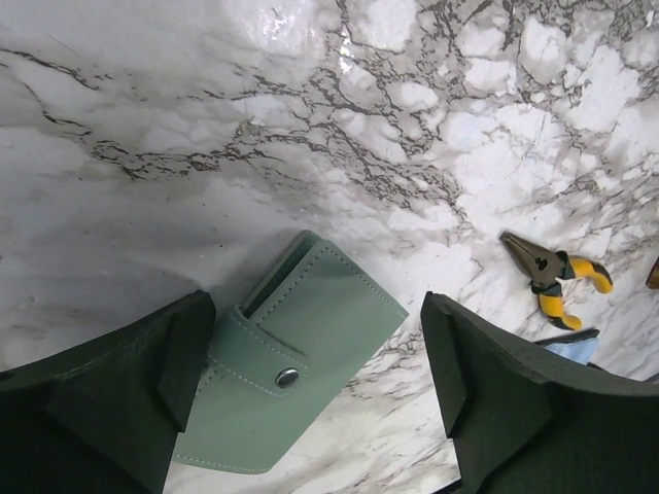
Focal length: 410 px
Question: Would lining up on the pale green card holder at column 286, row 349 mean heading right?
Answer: No.

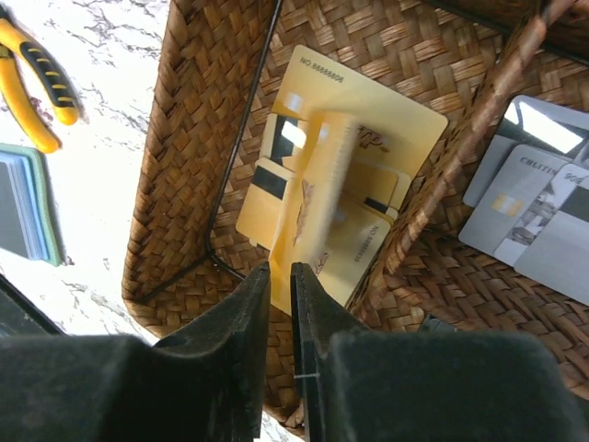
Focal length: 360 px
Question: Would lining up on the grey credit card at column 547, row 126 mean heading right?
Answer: Yes.

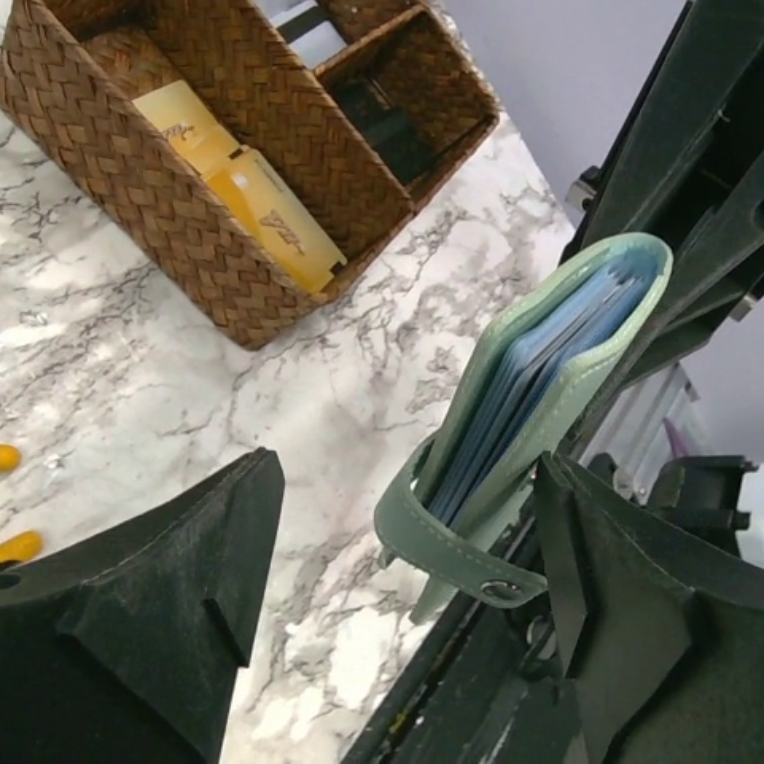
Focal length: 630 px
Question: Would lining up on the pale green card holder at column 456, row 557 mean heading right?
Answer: Yes.

